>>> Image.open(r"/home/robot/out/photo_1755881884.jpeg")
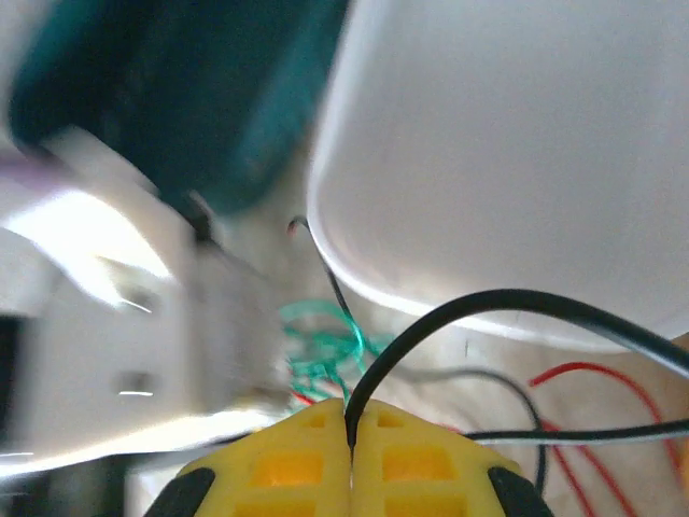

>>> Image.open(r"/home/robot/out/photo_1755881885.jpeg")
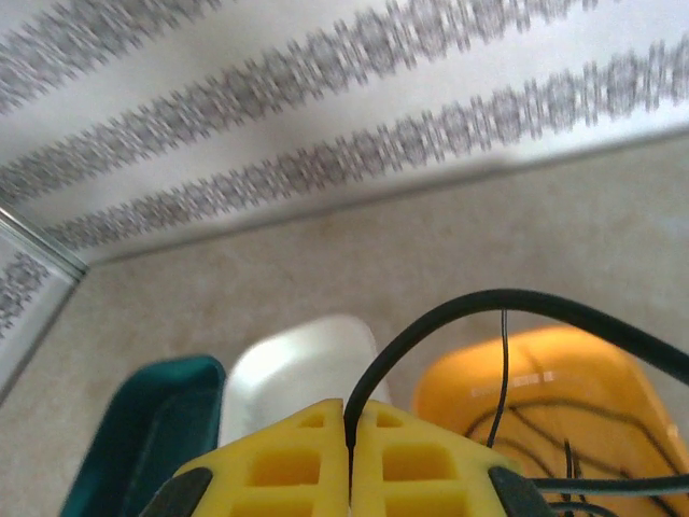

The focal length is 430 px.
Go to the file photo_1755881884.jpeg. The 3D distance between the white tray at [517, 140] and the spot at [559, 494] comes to 17.7 centimetres.
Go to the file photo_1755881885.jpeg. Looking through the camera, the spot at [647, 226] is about 41.9 centimetres away.
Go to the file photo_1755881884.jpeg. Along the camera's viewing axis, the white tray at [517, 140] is 22.7 centimetres out.
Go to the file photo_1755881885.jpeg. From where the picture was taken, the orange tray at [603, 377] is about 33.7 centimetres away.
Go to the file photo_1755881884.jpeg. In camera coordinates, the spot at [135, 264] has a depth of 9.2 centimetres.
